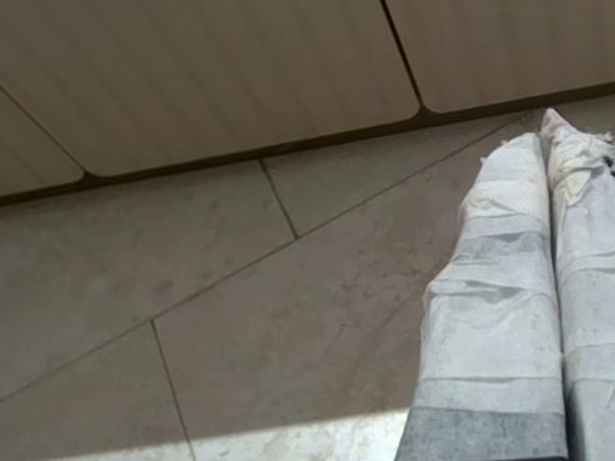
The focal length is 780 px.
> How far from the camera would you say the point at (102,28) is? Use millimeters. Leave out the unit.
817
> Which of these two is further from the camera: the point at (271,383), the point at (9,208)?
point at (9,208)
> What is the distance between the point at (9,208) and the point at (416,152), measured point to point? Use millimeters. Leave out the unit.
548
